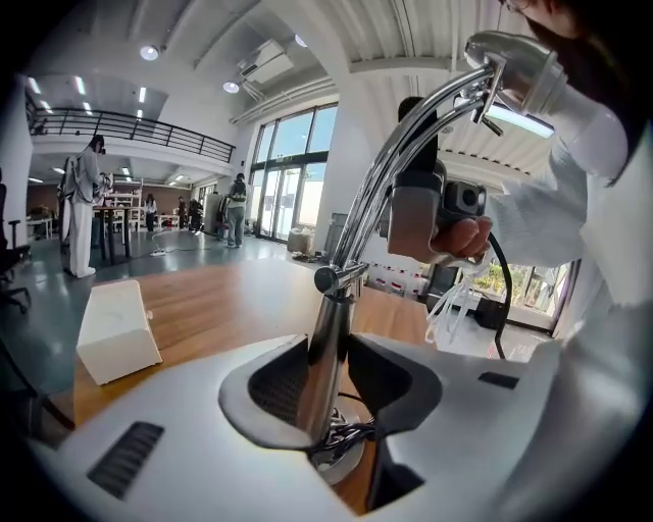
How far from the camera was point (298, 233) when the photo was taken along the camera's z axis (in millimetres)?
3786

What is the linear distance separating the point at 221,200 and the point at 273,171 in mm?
2152

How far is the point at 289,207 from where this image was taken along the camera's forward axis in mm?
4477

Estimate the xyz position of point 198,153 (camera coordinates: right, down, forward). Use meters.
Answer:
(-4.623, -3.867, 3.886)

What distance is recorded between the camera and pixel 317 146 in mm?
3794

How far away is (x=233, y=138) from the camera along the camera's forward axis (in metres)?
4.722

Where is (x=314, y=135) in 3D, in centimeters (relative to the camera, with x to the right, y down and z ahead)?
(-36.8, -371.7, 379.9)

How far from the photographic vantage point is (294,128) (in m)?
4.093

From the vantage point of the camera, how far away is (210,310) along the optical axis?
38.2 centimetres

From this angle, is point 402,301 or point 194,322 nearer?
point 194,322

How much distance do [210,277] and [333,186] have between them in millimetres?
3435

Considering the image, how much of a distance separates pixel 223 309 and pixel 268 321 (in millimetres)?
149

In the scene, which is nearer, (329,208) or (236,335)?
(236,335)

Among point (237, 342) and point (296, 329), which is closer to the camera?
point (237, 342)

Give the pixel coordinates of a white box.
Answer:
(115, 331)

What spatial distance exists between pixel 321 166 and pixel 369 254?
2760mm

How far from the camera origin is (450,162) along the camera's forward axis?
2.185 meters

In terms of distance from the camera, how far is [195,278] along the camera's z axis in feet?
1.735
